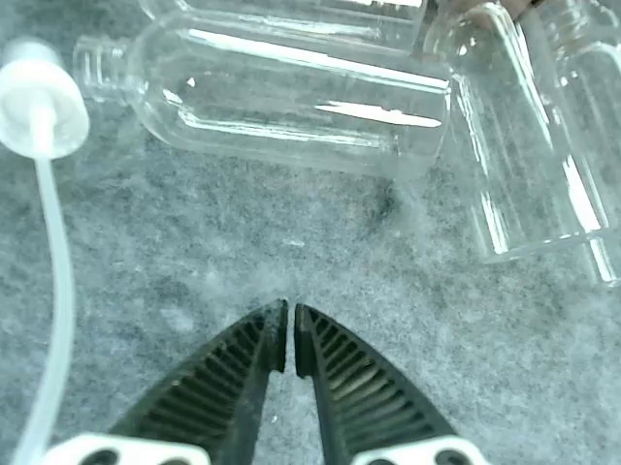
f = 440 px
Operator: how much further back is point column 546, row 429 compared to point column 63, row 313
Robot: by 25 mm
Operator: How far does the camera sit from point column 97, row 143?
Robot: Looks like 147 mm.
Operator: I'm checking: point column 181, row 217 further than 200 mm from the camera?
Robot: No
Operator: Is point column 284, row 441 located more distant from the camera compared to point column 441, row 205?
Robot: No
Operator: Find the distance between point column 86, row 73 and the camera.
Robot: Close to 152 mm.
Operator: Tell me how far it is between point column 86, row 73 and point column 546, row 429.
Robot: Looks like 205 mm.
